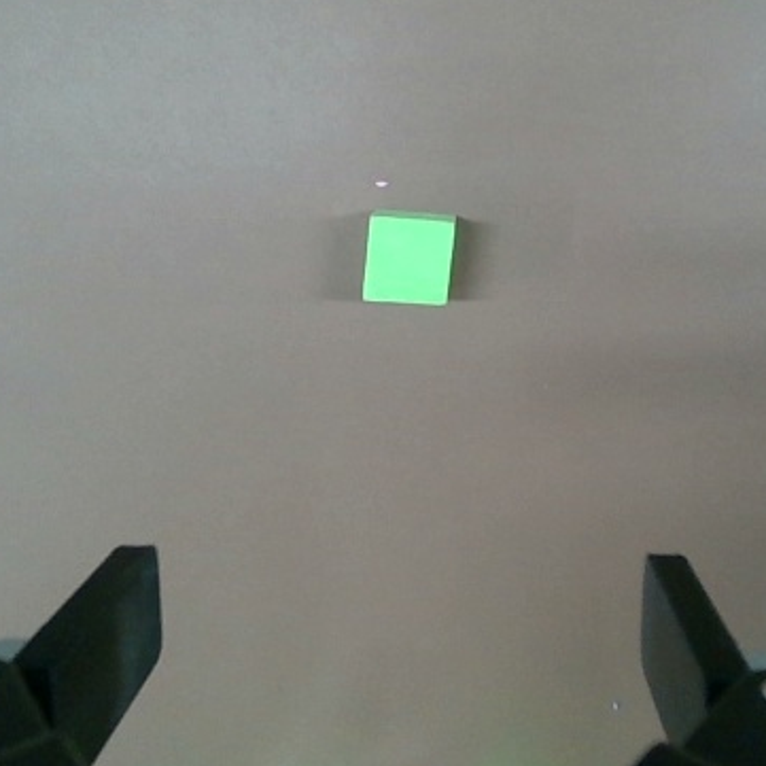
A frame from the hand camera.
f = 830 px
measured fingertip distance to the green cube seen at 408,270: 42.3 cm
